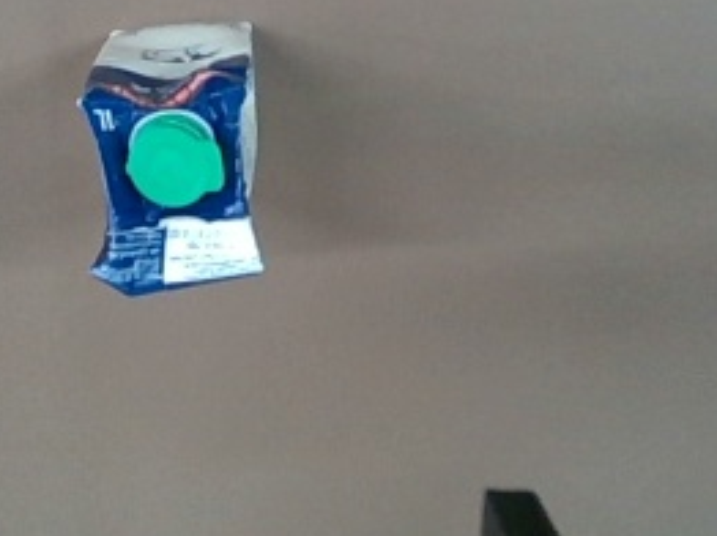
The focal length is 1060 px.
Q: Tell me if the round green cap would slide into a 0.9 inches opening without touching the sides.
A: No.
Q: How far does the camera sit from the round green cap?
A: 15 inches.
